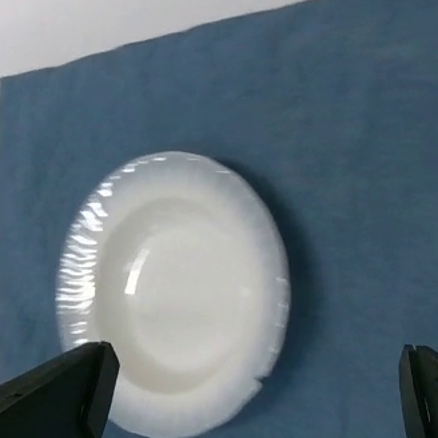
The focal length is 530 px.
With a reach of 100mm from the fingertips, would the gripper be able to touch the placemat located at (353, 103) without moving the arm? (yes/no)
No
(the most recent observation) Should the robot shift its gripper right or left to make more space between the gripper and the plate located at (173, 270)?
Right
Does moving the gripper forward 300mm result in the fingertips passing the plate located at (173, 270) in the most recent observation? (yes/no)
Yes
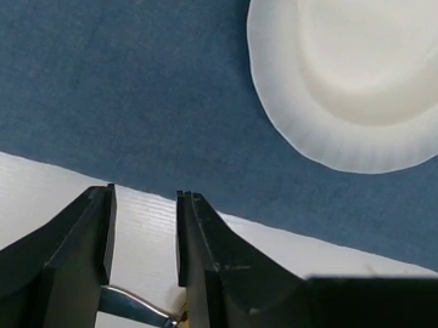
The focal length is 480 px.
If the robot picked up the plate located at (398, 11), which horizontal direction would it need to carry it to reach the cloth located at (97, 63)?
Left
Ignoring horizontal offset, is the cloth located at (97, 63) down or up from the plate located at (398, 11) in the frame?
Down
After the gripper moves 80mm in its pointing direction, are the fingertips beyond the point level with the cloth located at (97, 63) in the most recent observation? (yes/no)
No
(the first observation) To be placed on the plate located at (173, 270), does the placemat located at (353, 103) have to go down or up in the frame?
Down
